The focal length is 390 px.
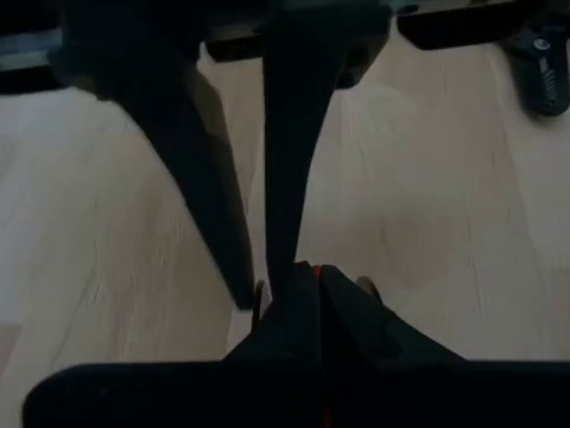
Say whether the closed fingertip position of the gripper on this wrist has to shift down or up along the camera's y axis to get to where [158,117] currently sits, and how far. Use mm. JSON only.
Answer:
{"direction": "up", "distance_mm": 43}

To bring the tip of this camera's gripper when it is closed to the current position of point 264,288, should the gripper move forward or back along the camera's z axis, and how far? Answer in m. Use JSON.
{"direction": "forward", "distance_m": 0.053}

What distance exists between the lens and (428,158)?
197 millimetres

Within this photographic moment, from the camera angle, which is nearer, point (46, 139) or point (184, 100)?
point (184, 100)

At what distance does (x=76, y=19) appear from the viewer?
0.280 feet

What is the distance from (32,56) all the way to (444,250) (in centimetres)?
16.4

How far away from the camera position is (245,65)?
0.238 meters

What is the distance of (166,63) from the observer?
0.087 m

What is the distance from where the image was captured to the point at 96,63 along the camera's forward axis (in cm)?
8.6

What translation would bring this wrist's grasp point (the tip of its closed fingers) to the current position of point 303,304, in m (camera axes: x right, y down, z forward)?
(-0.007, -0.001, -0.031)

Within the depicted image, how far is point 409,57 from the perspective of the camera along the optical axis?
0.237 metres

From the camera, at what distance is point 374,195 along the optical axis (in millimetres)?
187

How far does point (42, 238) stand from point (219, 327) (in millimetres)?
99

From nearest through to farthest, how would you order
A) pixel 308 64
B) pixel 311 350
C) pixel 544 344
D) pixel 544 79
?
pixel 311 350
pixel 308 64
pixel 544 344
pixel 544 79

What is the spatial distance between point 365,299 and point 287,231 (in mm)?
32

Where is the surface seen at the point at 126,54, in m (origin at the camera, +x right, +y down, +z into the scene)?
(-0.035, -0.036, 0.086)

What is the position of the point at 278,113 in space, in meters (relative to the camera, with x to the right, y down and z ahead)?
(-0.002, -0.024, 0.093)

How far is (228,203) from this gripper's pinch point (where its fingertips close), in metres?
0.035

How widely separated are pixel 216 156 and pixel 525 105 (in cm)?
19.5

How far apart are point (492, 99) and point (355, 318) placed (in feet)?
0.646

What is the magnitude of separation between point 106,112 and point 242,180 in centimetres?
9.7

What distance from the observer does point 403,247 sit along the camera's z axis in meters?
0.173

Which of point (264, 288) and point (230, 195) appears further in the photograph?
point (264, 288)

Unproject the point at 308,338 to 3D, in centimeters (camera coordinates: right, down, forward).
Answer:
(0.4, 2.1, 6.5)

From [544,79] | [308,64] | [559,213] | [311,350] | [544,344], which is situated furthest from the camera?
[544,79]

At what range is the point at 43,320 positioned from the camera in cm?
16.3

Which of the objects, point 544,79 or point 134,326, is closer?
point 134,326
